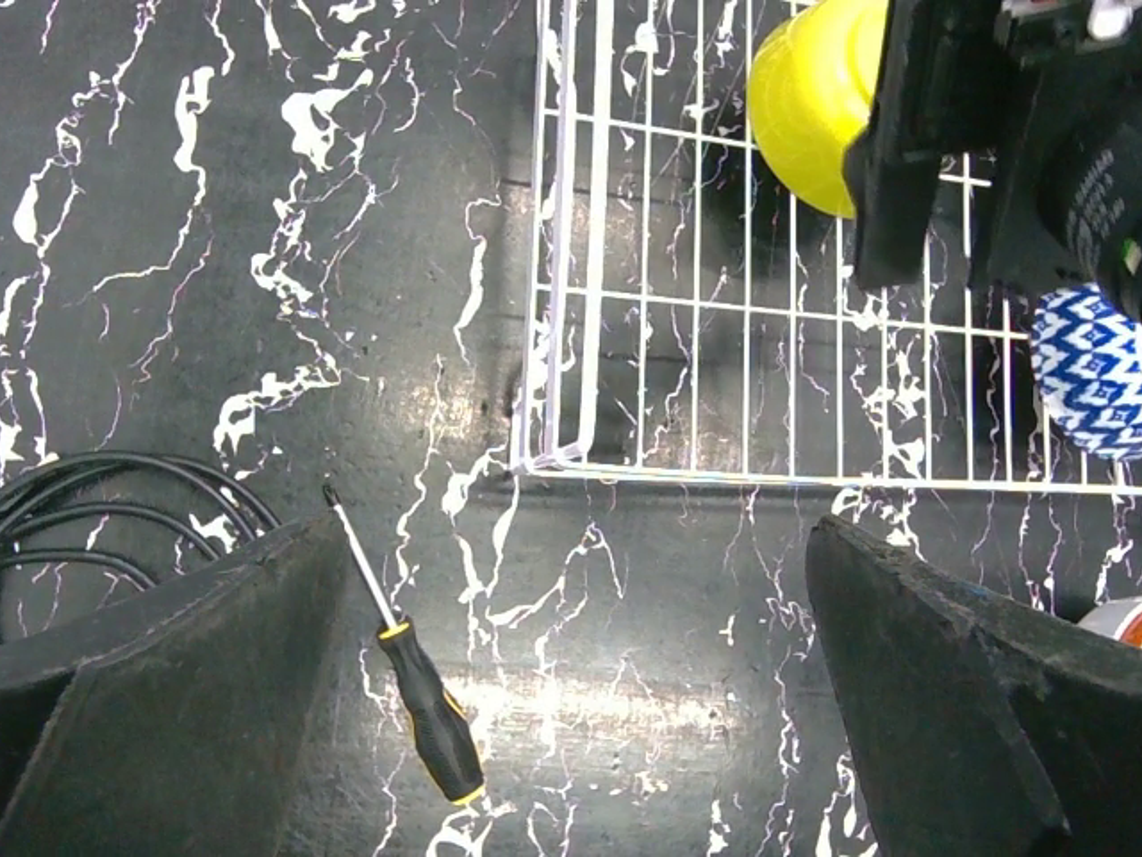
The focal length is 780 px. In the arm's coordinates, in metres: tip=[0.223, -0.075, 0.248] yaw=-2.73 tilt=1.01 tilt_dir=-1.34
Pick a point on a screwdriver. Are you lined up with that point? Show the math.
Screwdriver: at (441, 727)
Going straight down, the gripper lands at: (447, 524)
Error right in the picture: about -0.003 m
Error up in the picture: about -0.090 m
Picture right, in the arm's axes = (cos(yaw), sin(yaw)) = (cos(-2.73), sin(-2.73)) = (-0.916, -0.400)
Picture up, in the arm's axes = (-sin(yaw), cos(yaw)) = (0.400, -0.916)
Move = error right * picture right + error up * picture up = -0.003 * (-0.916, -0.400) + (-0.090) * (0.400, -0.916) = (-0.033, 0.084) m
New position = tip + move = (0.223, -0.075) + (-0.033, 0.084) = (0.190, 0.009) m
Distance to move = sqrt((-0.033)^2 + 0.084^2) = 0.090 m
Lined up (within 0.02 m)? 0.090 >= 0.02, so no
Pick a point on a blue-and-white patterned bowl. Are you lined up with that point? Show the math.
Blue-and-white patterned bowl: at (1123, 400)
Going straight down, the gripper lands at: (447, 524)
Error right in the picture: about 0.330 m
Error up in the picture: about 0.062 m
Picture right, in the arm's axes = (cos(yaw), sin(yaw)) = (cos(-2.73), sin(-2.73)) = (-0.916, -0.400)
Picture up, in the arm's axes = (-sin(yaw), cos(yaw)) = (0.400, -0.916)
Move = error right * picture right + error up * picture up = 0.330 * (-0.916, -0.400) + 0.062 * (0.400, -0.916) = (-0.277, -0.189) m
New position = tip + move = (0.223, -0.075) + (-0.277, -0.189) = (-0.054, -0.264) m
Distance to move = sqrt((-0.277)^2 + (-0.189)^2) = 0.335 m
Lined up (within 0.02 m)? 0.335 >= 0.02, so no
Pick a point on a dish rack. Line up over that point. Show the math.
Dish rack: at (725, 370)
Going straight down, the gripper lands at: (447, 524)
Error right in the picture: about 0.147 m
Error up in the picture: about 0.083 m
Picture right, in the arm's axes = (cos(yaw), sin(yaw)) = (cos(-2.73), sin(-2.73)) = (-0.916, -0.400)
Picture up, in the arm's axes = (-sin(yaw), cos(yaw)) = (0.400, -0.916)
Move = error right * picture right + error up * picture up = 0.147 * (-0.916, -0.400) + 0.083 * (0.400, -0.916) = (-0.101, -0.135) m
New position = tip + move = (0.223, -0.075) + (-0.101, -0.135) = (0.122, -0.210) m
Distance to move = sqrt((-0.101)^2 + (-0.135)^2) = 0.169 m
Lined up already (within 0.02 m)? 0.169 >= 0.02, so no
